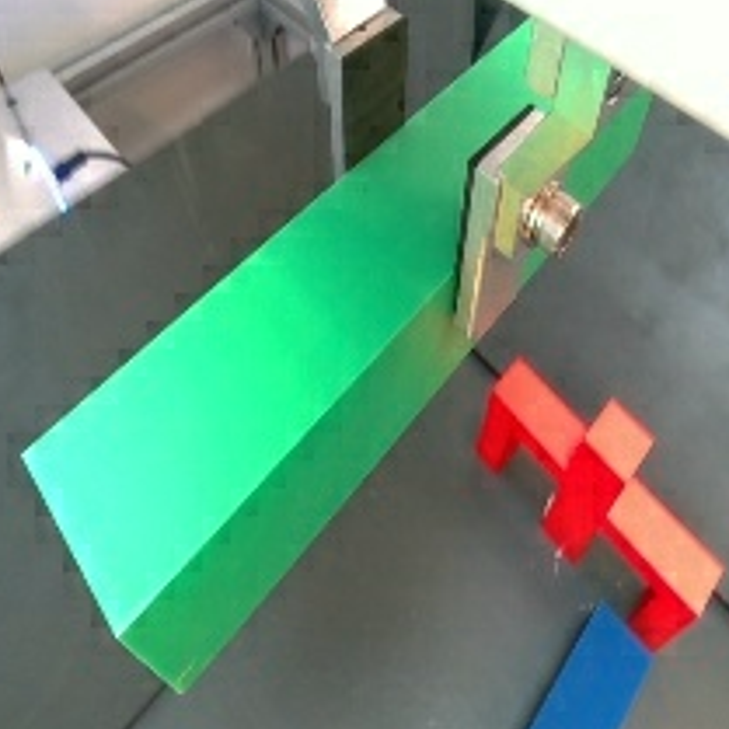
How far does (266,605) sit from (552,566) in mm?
198

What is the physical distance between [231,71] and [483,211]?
80.7 centimetres

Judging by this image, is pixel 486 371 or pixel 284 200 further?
pixel 486 371

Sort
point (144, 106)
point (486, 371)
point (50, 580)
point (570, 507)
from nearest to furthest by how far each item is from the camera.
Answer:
point (50, 580)
point (570, 507)
point (486, 371)
point (144, 106)

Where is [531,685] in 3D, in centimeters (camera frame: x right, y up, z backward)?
(10.7, -15.4, -34.6)

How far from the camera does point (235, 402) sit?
13.0 centimetres

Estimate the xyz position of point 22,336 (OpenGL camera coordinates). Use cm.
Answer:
(-17.9, 1.1, -29.2)

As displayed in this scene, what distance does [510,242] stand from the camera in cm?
12.7

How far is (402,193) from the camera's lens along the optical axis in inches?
6.37

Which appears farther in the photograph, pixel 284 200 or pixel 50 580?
pixel 284 200

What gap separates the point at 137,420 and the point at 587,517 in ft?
0.969

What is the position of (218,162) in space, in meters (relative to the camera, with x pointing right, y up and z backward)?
(-0.091, 0.095, -0.341)

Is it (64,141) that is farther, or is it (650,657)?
(64,141)

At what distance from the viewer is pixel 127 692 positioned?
12.95 inches

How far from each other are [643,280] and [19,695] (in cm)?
43.1

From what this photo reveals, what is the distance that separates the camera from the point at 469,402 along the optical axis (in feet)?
1.439

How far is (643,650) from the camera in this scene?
0.319m

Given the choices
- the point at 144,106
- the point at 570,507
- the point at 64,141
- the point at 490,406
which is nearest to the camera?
the point at 570,507

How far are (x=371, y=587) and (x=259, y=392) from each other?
0.879 feet

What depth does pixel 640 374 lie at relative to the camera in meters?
0.385

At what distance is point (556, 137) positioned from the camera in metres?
0.126

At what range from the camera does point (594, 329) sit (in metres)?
0.400

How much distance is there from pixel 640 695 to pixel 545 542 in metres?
0.091
